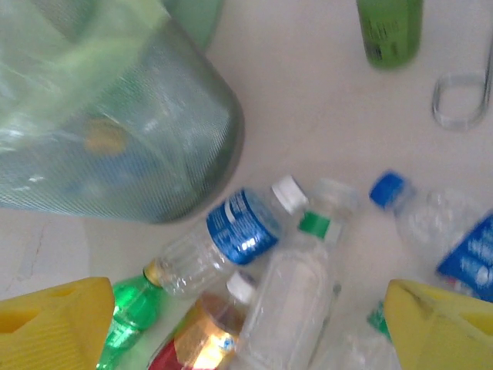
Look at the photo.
The blue cap at (390, 184) is the target; the vertical direction the green-labelled bottle at (390, 22) needs to travel in the image is down.
In image terms, to be aligned with the gripper, the blue cap at (390, 184) must travel to the left.
Toward the green-labelled bottle at (390, 22), the blue-capped bottle at (444, 225) must move in the image in this vertical direction: up.
